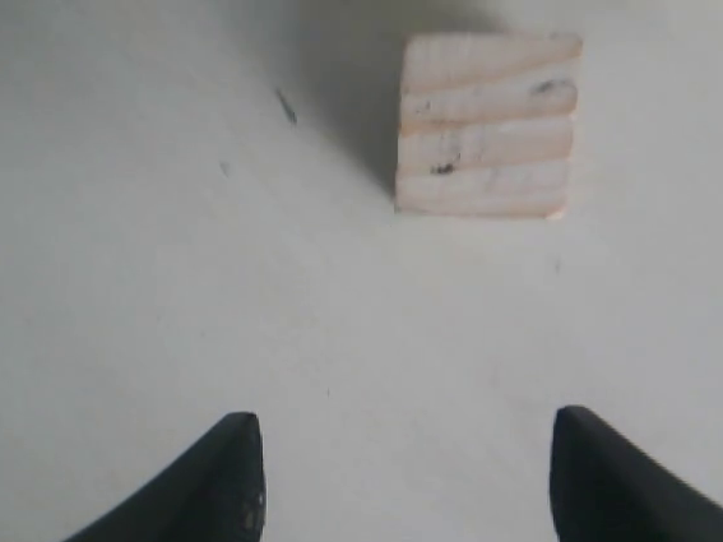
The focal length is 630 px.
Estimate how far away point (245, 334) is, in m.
0.249
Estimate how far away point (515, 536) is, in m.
0.243
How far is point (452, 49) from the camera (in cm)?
17.9
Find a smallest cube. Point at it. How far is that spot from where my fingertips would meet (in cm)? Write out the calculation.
Where the fingertips would meet: pixel (407, 458), depth ≈ 12.0 cm
Smallest cube: pixel (487, 98), depth ≈ 17.9 cm
Ahead = object depth − fingertip depth = 17.9 − 12.0 = 5.9 cm
Right of the fingertips ≈ 2.4 cm
Down from the fingertips ≈ -8.6 cm
Distance = √(ahead² + right² + down²) = √(5.9² + 2.4² + (-8.6)²) = 10.7 cm
